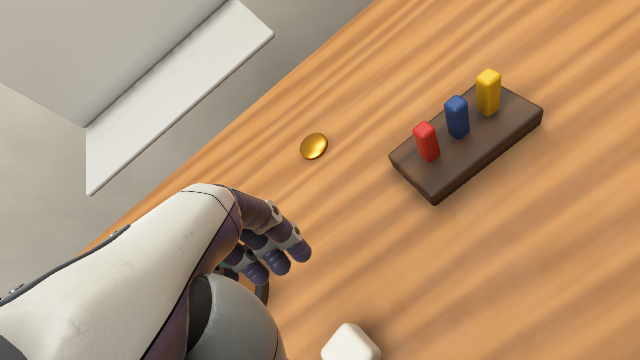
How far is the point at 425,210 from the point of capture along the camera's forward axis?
30.2 cm

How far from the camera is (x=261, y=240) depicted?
0.198m

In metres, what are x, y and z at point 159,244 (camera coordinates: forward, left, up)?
(0.088, 0.046, -0.019)

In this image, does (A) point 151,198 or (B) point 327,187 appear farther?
(A) point 151,198

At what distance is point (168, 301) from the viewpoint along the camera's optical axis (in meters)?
0.076

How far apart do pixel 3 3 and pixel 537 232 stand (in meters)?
0.818

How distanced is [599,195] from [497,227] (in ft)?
0.258

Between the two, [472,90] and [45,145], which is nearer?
[472,90]

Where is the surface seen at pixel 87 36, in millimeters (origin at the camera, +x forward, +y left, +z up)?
(583, 444, 274)

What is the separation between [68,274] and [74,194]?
1.515 m

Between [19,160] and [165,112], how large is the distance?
0.935m

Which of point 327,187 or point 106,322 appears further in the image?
point 327,187

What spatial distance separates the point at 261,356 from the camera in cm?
9.5

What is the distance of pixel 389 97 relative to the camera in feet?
1.269

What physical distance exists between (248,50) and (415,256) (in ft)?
1.437

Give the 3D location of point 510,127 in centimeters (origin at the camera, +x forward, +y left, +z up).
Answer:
(28.0, -17.5, 4.8)

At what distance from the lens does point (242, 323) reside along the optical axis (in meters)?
0.091

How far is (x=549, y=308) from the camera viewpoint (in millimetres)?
229

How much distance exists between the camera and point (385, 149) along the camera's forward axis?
13.96 inches

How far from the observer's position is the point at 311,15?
1.238 metres

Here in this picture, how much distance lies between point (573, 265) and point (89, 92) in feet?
2.731

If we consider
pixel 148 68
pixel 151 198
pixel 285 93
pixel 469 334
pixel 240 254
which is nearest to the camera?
pixel 240 254

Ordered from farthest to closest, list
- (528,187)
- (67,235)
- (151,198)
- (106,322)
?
(67,235) → (151,198) → (528,187) → (106,322)
